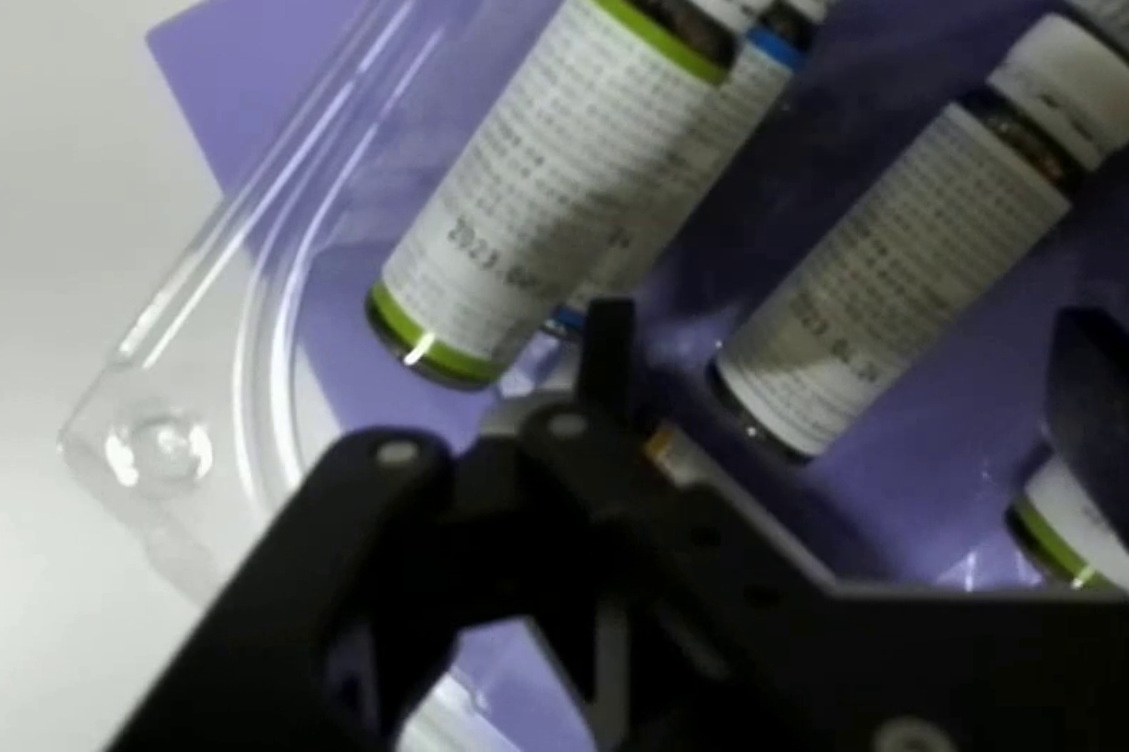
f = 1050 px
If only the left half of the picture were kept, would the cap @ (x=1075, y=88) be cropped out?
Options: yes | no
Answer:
yes
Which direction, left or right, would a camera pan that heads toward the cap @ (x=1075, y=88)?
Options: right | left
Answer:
right
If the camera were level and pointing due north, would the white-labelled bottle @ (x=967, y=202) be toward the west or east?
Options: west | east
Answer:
east
